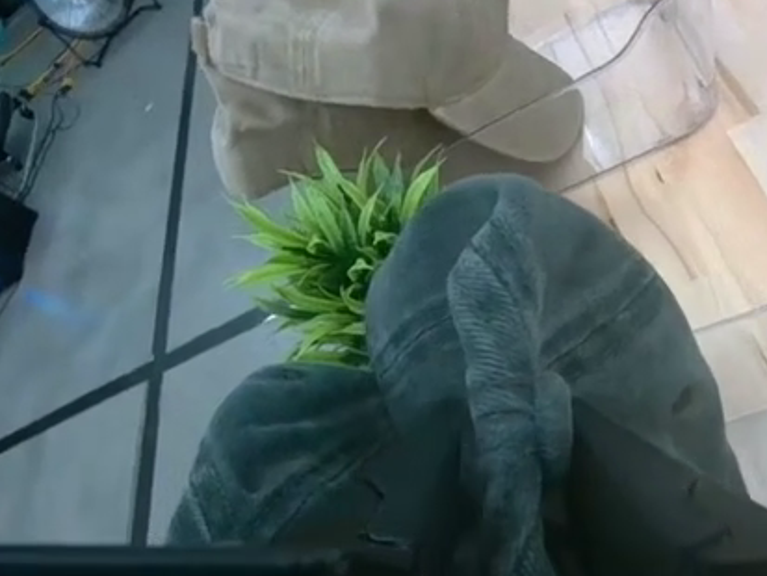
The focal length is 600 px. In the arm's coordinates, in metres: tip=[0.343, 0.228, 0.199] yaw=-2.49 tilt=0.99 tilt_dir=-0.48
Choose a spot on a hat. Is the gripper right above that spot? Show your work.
Hat: pixel (351, 45)
Where the gripper would land: (513, 428)
Gap right in the image ≈ -0.086 m
Gap up in the image ≈ 0.207 m
Image right, in the arm's axes = (cos(yaw), sin(yaw)) = (cos(-2.49), sin(-2.49)) = (-0.795, -0.606)
Image up, in the arm's axes = (-sin(yaw), cos(yaw)) = (0.606, -0.795)
Move = gap right * image right + gap up * image up = -0.086 * (-0.795, -0.606) + 0.207 * (0.606, -0.795) = (0.194, -0.112) m
Goal = tip + move = (0.343, 0.228) + (0.194, -0.112) = (0.537, 0.116) m
Distance to move = sqrt(0.194^2 + (-0.112)^2) = 0.224 m
Lined up (within 0.02 m)? 0.224 >= 0.02, so no
